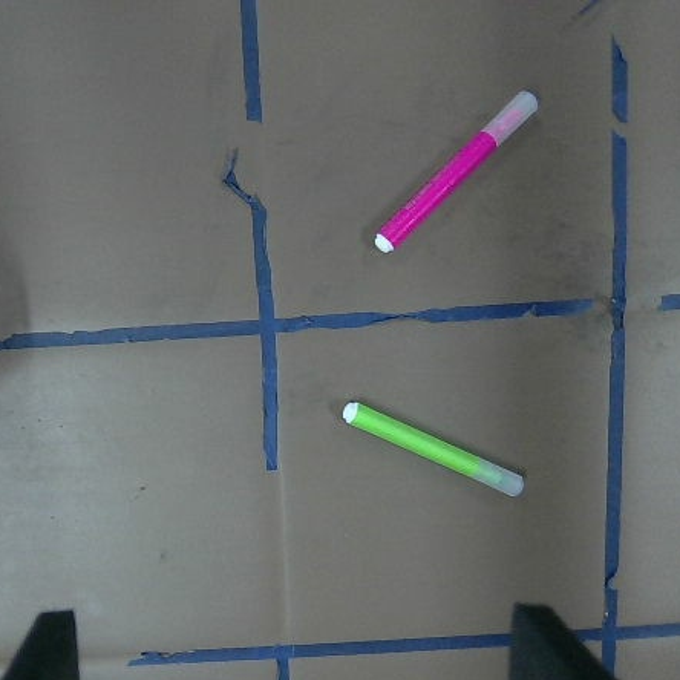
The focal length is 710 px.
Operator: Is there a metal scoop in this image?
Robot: No
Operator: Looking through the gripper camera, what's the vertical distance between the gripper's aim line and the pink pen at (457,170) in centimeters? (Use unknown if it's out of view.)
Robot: up by 15.7
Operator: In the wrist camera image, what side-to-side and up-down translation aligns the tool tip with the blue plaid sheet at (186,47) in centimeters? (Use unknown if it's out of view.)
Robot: unknown
